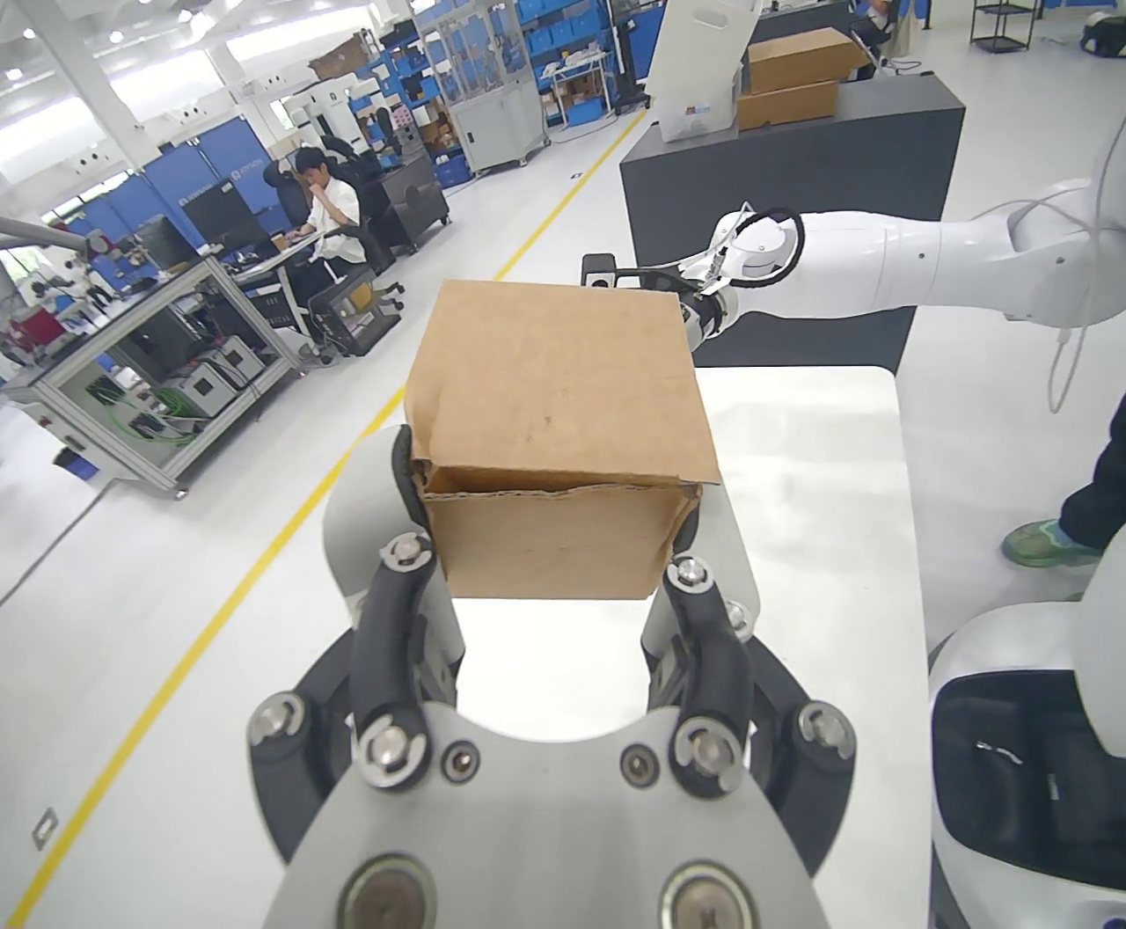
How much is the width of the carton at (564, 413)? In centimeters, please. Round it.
about 7cm
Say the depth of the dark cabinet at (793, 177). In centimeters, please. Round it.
about 94cm
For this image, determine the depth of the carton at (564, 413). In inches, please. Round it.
about 4in
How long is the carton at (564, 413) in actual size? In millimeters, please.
about 100mm
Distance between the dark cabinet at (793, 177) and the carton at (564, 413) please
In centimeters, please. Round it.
about 121cm
